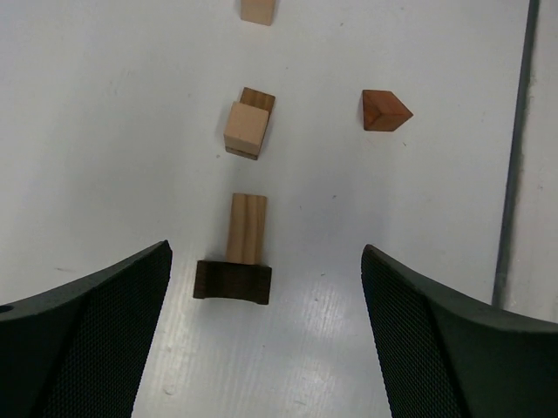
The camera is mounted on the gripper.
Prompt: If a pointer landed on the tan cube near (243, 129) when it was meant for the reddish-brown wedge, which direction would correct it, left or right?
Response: right

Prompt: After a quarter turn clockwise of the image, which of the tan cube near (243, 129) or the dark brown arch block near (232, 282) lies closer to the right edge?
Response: the tan cube

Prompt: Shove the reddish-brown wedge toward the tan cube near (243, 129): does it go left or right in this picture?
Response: left

